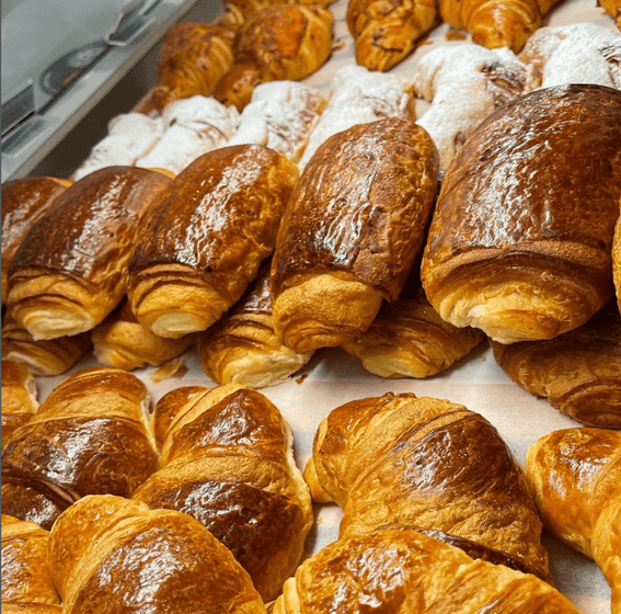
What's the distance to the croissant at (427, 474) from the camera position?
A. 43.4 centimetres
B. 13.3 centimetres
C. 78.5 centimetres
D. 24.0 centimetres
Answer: A
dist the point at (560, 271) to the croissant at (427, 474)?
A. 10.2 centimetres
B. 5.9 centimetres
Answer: A
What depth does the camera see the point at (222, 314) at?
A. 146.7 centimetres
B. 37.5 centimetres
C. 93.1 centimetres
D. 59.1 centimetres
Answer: D
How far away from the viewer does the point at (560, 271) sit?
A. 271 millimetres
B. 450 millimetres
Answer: B
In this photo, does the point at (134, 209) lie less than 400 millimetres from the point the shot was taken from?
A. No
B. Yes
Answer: A
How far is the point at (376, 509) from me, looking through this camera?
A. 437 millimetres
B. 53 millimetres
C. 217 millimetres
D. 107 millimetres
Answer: A
